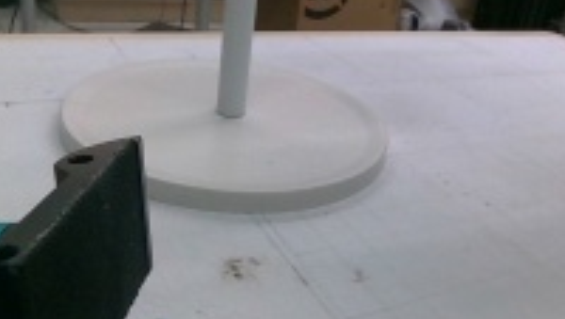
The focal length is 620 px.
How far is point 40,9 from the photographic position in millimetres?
2864

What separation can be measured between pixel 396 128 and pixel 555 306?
19.8 centimetres

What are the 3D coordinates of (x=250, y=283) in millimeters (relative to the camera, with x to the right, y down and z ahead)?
(-14, 55, 275)

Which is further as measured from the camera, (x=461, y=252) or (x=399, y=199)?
(x=399, y=199)

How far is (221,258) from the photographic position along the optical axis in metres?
0.289

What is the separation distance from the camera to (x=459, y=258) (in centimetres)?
31.1

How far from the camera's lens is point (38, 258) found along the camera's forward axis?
0.068m

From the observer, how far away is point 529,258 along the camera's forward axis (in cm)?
31.8

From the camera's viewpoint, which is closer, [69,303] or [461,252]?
[69,303]

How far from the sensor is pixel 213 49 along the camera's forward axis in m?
0.565

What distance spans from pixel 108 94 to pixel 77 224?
0.349 m

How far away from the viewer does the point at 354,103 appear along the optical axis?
0.454m

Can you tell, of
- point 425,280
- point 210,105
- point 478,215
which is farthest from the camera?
point 210,105

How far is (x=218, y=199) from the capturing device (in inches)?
12.63

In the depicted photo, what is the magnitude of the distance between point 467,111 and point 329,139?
172mm

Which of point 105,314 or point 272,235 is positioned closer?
point 105,314

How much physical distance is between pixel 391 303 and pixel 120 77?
0.263 meters

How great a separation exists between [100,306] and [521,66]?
65.2cm

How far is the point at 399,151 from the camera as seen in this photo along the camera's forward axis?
41.8 cm

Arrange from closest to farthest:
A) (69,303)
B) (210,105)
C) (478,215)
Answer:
(69,303) < (478,215) < (210,105)

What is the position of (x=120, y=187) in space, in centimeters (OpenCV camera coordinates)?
(-2.4, 0.4, 9.2)

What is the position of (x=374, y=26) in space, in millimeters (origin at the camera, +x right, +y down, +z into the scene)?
(341, -492, 2244)

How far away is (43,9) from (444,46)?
8.469ft
